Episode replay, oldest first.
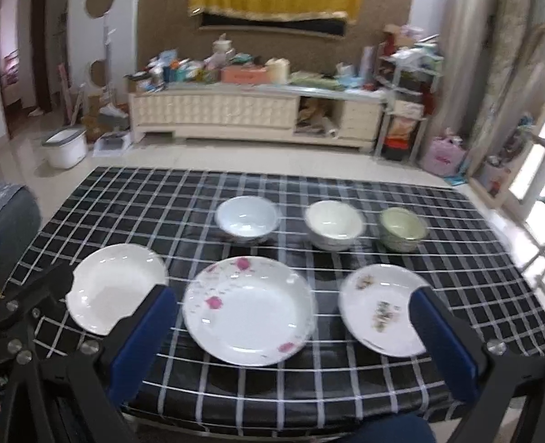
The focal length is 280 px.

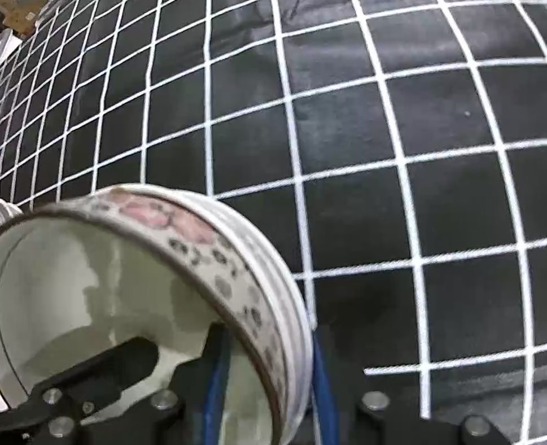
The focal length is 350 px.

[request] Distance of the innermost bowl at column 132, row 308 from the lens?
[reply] 0.14 m
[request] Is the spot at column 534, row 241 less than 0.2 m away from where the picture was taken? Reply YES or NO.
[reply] YES
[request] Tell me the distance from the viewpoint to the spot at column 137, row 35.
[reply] 0.25 m
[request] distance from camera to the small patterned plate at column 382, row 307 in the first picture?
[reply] 0.42 m
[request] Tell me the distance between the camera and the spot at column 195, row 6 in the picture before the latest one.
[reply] 1.43 m
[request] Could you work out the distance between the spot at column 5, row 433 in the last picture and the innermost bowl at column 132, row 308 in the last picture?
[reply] 0.08 m
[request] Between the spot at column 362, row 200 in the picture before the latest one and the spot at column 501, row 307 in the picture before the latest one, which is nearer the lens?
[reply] the spot at column 501, row 307 in the picture before the latest one
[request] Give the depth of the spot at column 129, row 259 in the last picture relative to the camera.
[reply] 0.13 m
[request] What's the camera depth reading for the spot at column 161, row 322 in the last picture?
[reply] 0.14 m
